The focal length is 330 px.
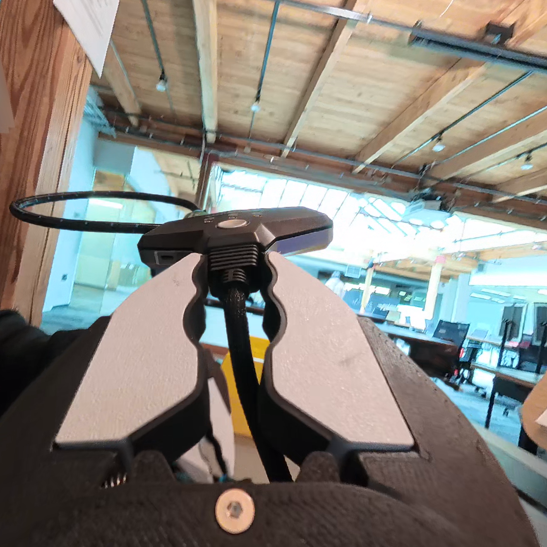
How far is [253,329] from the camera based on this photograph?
57.22 inches

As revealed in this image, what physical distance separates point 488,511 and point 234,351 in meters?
0.08

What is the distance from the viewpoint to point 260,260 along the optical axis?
5.49 inches

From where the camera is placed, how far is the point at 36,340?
405 mm

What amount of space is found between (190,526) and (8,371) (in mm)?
446

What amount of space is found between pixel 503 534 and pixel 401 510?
16mm

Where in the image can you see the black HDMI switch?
(235, 232)

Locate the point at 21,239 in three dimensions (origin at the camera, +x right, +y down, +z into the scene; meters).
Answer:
(-0.616, -0.083, 0.742)

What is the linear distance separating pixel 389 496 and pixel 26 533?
2.23 inches

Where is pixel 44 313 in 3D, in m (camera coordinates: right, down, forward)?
(-2.957, 0.520, 3.940)

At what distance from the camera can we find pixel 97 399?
6.6 centimetres

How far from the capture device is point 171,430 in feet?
0.22

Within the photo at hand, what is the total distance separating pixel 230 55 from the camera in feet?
12.25

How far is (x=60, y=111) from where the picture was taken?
0.81 meters

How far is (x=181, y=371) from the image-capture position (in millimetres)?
75
